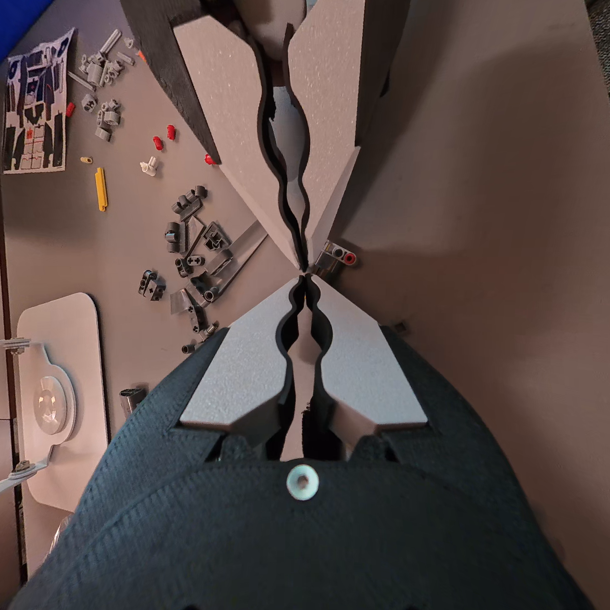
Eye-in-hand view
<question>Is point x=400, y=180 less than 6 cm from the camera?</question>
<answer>No.</answer>
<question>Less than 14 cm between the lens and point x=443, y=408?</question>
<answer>Yes.</answer>
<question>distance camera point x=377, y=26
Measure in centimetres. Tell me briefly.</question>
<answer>8.1 cm from the camera.</answer>
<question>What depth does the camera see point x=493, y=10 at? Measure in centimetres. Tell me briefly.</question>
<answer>About 12.9 cm from the camera.</answer>
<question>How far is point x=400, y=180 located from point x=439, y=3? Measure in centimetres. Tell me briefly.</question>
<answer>Looks like 9.4 cm.</answer>
